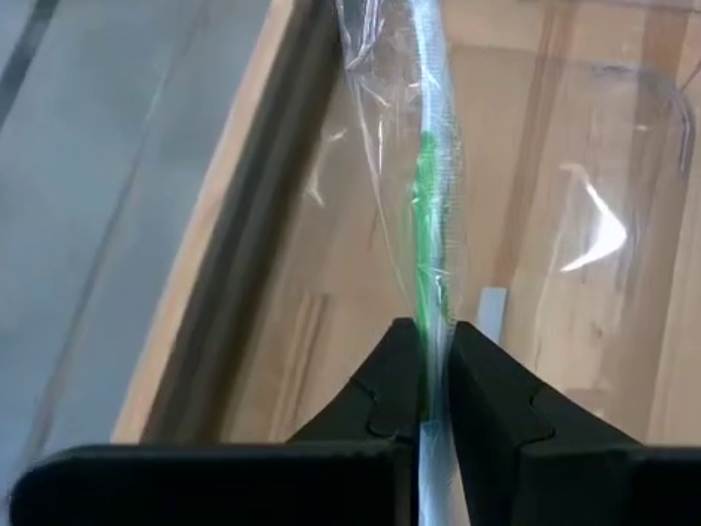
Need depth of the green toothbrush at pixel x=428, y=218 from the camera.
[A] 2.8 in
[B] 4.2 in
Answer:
B
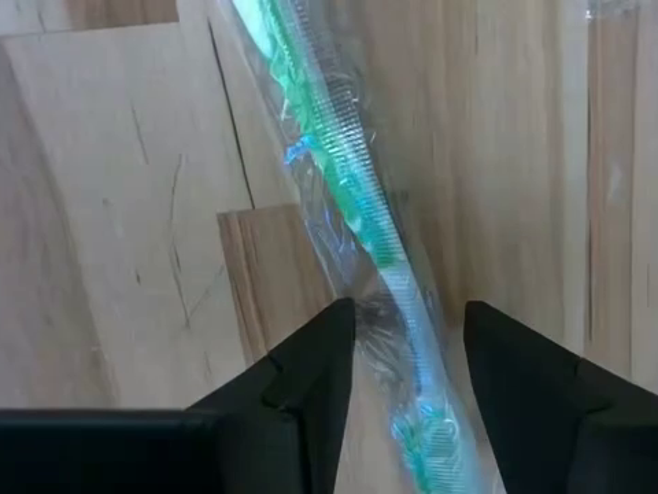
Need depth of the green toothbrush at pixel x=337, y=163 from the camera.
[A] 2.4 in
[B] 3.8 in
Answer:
B
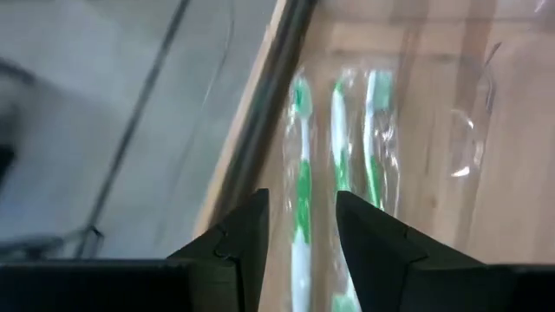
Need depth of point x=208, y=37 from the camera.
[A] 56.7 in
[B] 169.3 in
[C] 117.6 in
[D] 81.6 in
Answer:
A
